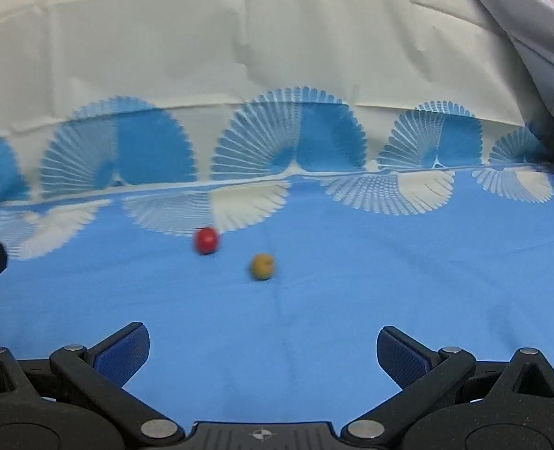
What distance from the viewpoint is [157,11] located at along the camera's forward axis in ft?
1.473

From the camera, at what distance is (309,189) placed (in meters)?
0.547

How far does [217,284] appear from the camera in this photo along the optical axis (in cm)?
37.9

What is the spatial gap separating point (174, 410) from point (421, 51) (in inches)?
25.90

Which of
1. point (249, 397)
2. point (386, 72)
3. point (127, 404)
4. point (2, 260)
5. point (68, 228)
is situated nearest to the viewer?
point (127, 404)

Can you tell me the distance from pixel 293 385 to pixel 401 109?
50.4 centimetres

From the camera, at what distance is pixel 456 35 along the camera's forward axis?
551 mm

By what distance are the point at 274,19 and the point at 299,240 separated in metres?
0.350

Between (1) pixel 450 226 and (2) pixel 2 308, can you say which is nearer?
(2) pixel 2 308

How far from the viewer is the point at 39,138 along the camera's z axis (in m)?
0.465

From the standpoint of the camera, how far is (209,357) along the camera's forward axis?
0.975 ft

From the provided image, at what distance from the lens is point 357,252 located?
423 millimetres

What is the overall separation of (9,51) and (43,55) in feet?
0.242

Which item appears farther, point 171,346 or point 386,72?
point 386,72

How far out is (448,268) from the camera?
0.394 m

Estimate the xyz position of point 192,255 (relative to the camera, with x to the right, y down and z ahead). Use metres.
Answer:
(-0.103, 0.036, 0.419)

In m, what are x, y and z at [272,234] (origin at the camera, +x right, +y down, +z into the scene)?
(-0.006, 0.013, 0.454)

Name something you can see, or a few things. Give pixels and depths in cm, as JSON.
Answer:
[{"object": "red fruit", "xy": [206, 240], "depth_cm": 41.6}, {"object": "brown fruit", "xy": [262, 266], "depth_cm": 37.9}]
